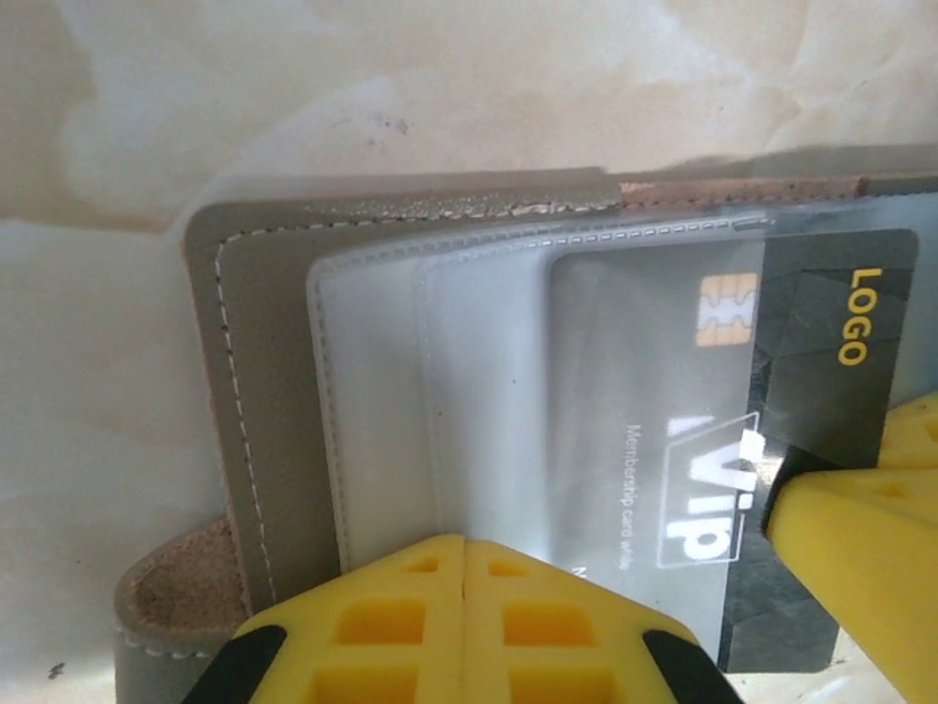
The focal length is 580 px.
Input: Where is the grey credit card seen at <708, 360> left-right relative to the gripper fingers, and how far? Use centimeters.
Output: To line the gripper up with the grey credit card seen at <708, 360>, it needs to move 3.8 cm to the right.
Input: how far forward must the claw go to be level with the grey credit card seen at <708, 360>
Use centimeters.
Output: The along-axis distance from the fingertips to the grey credit card seen at <708, 360> works out to 1.1 cm.
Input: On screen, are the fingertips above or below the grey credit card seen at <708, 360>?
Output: In the camera image, the fingertips are below the grey credit card seen at <708, 360>.
